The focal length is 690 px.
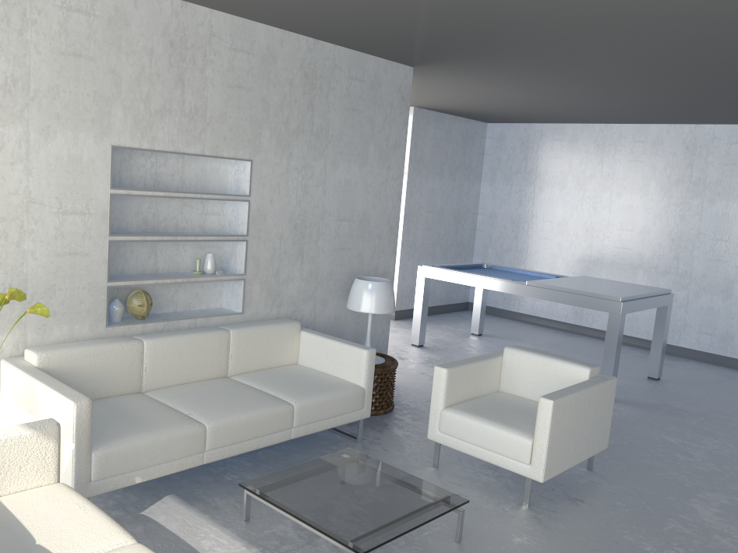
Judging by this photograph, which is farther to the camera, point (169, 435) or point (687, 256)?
point (687, 256)

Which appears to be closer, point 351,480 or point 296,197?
point 351,480

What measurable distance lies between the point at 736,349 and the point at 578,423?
4376 millimetres

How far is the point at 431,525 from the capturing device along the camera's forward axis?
10.8 ft

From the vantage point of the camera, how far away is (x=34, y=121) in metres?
3.36

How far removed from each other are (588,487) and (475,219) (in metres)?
5.68

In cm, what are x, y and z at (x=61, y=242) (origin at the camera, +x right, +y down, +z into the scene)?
(-158, -17, 354)

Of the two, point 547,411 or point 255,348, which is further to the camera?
point 255,348

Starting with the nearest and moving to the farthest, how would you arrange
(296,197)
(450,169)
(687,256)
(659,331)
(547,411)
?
(547,411), (296,197), (659,331), (687,256), (450,169)

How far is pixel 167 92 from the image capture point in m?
3.85

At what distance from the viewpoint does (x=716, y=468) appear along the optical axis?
434 centimetres

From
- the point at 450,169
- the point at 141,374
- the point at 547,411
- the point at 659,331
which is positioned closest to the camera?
the point at 547,411

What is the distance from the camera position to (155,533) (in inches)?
118

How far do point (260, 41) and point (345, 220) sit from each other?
139 centimetres

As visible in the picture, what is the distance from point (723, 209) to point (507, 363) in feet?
14.0

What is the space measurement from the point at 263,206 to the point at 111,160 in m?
1.07

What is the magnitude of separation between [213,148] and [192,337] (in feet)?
3.71

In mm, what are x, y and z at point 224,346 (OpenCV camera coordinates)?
(-859, 420, 4113)

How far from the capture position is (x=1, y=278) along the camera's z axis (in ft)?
11.0

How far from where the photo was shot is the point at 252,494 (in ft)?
10.3

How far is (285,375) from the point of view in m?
4.23

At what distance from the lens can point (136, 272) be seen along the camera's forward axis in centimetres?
411

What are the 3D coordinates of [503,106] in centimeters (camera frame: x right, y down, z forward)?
(140, -177, 722)
